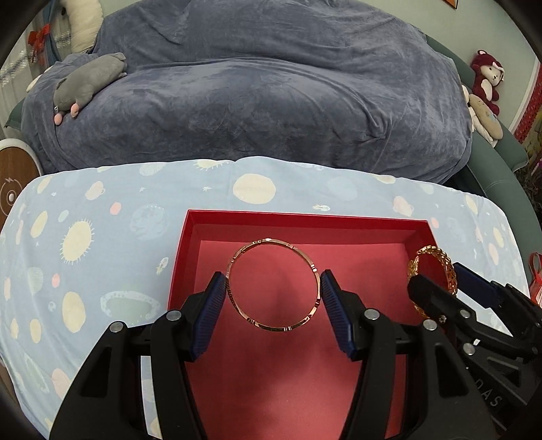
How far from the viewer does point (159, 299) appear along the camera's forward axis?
16.1cm

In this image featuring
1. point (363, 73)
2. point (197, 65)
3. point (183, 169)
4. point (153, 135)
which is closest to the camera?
point (183, 169)

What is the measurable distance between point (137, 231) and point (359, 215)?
261mm

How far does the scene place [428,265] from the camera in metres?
0.170

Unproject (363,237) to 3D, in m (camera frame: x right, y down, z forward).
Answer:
(0.095, 0.018, 0.198)

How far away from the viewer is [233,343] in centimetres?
14.8

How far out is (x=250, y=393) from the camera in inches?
4.89

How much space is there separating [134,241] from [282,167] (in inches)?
8.05

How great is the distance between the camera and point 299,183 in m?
0.257

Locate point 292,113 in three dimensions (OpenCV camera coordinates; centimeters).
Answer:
(6.7, -33.0, 58.5)

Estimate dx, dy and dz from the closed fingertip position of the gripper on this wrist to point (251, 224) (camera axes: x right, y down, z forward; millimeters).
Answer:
(-17, -31, 46)

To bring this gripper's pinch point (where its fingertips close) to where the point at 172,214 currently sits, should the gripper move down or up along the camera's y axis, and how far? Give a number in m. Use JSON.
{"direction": "up", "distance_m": 0.041}

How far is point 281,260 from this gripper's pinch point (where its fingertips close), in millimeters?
65

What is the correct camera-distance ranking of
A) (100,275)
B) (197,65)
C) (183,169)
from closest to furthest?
(100,275)
(183,169)
(197,65)

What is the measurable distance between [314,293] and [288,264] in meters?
0.037

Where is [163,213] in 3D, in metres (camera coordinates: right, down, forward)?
(-0.122, -0.007, 0.214)

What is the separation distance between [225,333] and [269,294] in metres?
0.052

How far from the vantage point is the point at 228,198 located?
9.18 inches

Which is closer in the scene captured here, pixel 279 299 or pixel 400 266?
pixel 279 299

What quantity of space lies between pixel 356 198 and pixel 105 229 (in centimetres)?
31.9

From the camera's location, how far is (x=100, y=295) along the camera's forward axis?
0.491 feet

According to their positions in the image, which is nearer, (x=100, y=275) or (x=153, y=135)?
(x=100, y=275)

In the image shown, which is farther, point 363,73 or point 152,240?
point 363,73

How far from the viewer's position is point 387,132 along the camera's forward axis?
61.7 centimetres

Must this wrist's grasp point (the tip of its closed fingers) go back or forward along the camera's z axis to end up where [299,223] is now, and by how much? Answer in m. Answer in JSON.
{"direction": "forward", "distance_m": 0.047}

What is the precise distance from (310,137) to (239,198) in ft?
1.691

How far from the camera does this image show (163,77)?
2.004ft
